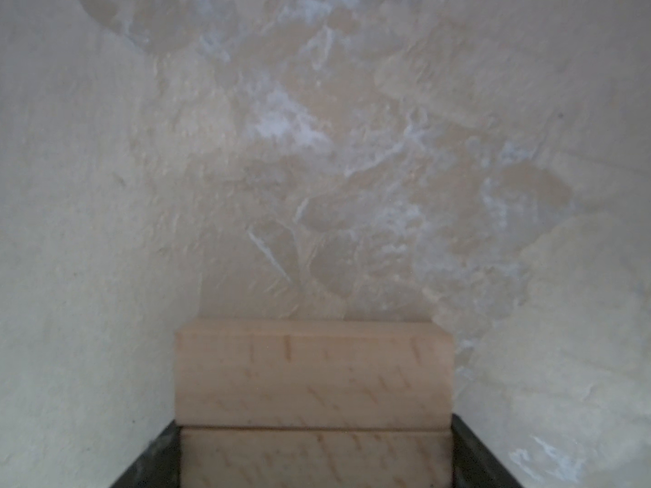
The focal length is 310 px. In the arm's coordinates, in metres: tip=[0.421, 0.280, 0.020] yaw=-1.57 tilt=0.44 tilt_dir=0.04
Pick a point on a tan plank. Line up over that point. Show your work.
Tan plank: pixel (336, 375)
Where the gripper would land: (311, 438)
Error right in the picture ≈ 0.007 m
Error up in the picture ≈ 0.023 m
Picture right, in the arm's axes = (cos(yaw), sin(yaw)) = (cos(-1.57), sin(-1.57)) = (0.001, -1.000)
Picture up, in the arm's axes = (-sin(yaw), cos(yaw)) = (1.000, 0.001)
Move = error right · picture right + error up · picture up = 0.007 · (0.001, -1.000) + 0.023 · (1.000, 0.001) = (0.023, -0.007) m
Target = tip + move = (0.421, 0.280) + (0.023, -0.007) = (0.444, 0.273) m
Distance to move = √(0.023² + (-0.007)²) = 0.024 m
Lined up to begin with (within 0.02 m)? 0.024 ≥ 0.02, so no
